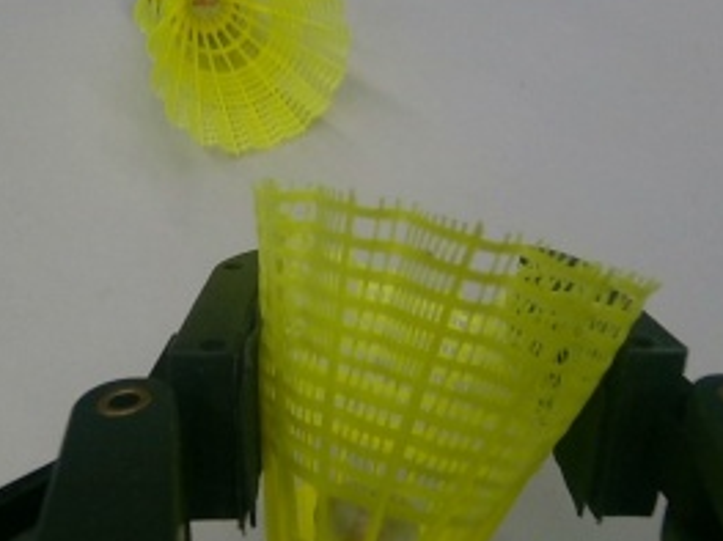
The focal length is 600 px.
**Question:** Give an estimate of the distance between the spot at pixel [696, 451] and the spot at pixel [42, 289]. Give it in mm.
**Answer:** 173 millimetres

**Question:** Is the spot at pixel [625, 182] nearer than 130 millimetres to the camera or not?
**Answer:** no

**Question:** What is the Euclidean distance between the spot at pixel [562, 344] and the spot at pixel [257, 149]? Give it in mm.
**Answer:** 156 millimetres

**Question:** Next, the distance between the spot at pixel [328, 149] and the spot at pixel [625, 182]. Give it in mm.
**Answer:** 101 millimetres

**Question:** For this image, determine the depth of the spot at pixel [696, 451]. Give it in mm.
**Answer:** 65 millimetres

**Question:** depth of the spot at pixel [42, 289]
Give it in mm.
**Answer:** 177 millimetres

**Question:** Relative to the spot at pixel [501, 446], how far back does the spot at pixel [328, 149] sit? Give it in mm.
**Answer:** 132 millimetres

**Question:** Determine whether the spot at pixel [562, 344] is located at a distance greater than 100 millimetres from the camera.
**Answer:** no

